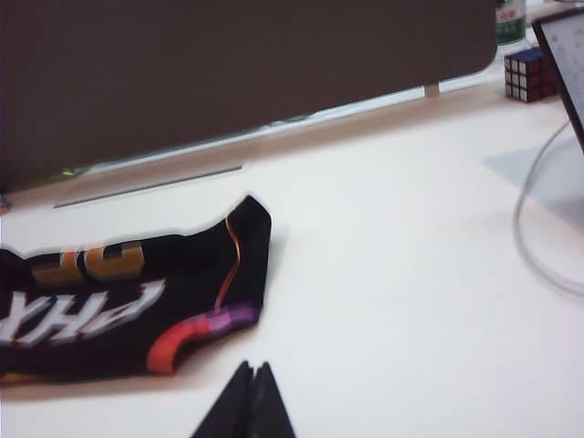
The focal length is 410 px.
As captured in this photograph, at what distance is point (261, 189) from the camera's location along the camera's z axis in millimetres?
578

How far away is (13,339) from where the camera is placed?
0.417 meters

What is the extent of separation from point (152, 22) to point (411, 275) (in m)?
0.583

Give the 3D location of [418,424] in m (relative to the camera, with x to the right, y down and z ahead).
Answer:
(0.071, 0.121, 0.244)

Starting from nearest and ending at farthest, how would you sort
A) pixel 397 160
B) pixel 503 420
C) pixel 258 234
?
pixel 503 420
pixel 258 234
pixel 397 160

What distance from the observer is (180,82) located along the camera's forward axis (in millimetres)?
725

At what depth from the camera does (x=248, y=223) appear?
447 millimetres

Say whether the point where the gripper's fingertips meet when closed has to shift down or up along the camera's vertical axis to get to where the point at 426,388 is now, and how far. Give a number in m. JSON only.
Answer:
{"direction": "down", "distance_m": 0.070}

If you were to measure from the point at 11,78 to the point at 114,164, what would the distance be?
230 mm

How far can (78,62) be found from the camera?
0.723m

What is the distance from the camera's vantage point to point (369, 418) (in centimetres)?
25.6

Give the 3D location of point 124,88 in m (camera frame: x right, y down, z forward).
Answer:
(-0.308, -0.231, 0.743)

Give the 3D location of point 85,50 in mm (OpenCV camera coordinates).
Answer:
(-361, -284, 709)

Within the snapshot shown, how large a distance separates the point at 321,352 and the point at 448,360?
0.290ft

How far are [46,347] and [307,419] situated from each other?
259 millimetres

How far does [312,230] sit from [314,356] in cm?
17.1

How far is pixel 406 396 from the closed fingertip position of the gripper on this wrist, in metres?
0.197

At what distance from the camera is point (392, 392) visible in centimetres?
26.6

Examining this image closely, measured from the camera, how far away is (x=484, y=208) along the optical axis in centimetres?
40.5

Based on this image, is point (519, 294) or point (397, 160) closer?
point (519, 294)

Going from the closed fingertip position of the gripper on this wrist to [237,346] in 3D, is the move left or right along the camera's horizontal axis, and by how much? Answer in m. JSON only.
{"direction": "left", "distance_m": 0.039}

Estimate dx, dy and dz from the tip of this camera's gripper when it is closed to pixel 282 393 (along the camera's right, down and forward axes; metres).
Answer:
(-0.001, 0.084, 0.191)

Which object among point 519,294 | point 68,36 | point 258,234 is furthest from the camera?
point 68,36

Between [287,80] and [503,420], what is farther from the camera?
[287,80]

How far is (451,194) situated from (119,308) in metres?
0.359

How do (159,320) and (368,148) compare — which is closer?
(159,320)

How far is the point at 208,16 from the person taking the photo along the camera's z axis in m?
0.656
